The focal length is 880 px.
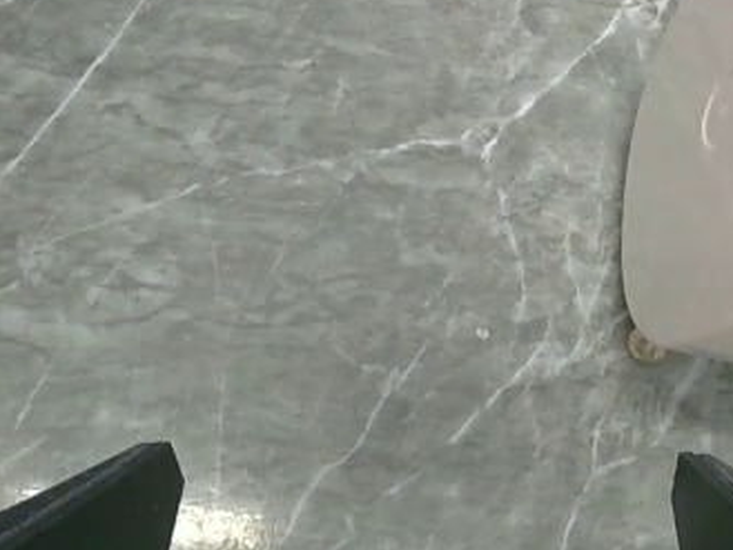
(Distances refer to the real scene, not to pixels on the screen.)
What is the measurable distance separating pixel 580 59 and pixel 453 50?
8.7 centimetres

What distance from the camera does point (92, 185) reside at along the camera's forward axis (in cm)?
48.6

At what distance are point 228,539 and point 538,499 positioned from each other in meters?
0.165

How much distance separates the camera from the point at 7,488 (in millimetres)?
422

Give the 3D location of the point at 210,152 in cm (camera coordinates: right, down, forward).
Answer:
(-8.5, -6.7, 50.5)

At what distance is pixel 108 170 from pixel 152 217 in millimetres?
35

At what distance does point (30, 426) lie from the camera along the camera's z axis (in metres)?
0.434

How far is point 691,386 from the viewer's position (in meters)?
0.503

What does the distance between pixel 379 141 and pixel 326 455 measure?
19.0 cm

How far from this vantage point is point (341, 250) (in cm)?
49.6

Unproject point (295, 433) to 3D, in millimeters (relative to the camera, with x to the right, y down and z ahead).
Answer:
(-36, 82, 454)

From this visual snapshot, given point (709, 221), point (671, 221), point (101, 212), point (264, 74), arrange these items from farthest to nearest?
point (264, 74) > point (101, 212) > point (671, 221) > point (709, 221)

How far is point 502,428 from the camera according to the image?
473 millimetres

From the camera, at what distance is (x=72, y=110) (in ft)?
1.640

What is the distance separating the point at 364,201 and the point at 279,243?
56 millimetres

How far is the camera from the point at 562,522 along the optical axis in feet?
1.505

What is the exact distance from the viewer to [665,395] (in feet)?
1.630

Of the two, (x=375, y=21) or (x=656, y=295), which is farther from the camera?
(x=375, y=21)

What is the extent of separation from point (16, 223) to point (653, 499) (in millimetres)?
373

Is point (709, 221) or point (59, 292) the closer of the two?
point (709, 221)

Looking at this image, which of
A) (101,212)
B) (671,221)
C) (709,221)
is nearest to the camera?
(709,221)

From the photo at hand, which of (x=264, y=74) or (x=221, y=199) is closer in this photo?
(x=221, y=199)

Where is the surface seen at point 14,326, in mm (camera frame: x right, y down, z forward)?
(-174, 26, 451)
